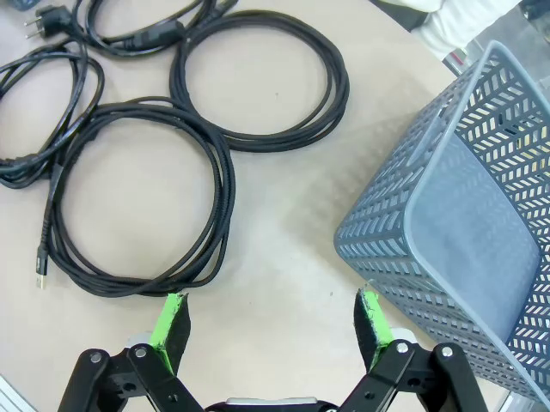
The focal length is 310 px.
depth of the surface at [340, 104]
Tell me briefly.

Estimated at 27.6 centimeters.

How far apart are the surface at [85, 280] and the surface at [374, 352] in real space, point to point? Tell me briefly.

Best guess: 21.7 centimeters.

Camera distance of the surface at [85, 280]? Tell me briefly.

It's about 21.1 centimeters away.

I want to know how far the surface at [316, 117] is from the camera. Tell me briefly.

The surface at [316, 117] sits about 28.2 centimeters away.

Please tell me whether the surface at [340, 339] or the surface at [43, 237] is farther from the camera. Tell me briefly.

The surface at [340, 339] is farther.

Estimate depth: the surface at [374, 352]. Tell me briefly.

9.9 centimeters or so.

